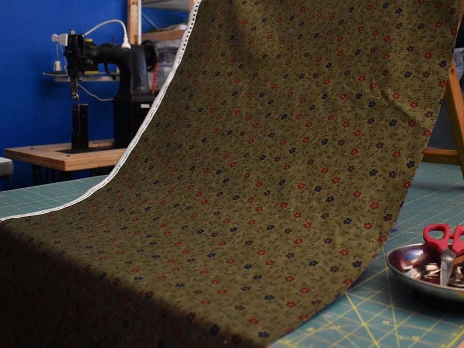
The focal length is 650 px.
Question: Say how far the scissors with red handle at (452, 247) is from the metal bowl at (438, 293).
Answer: 12.7cm

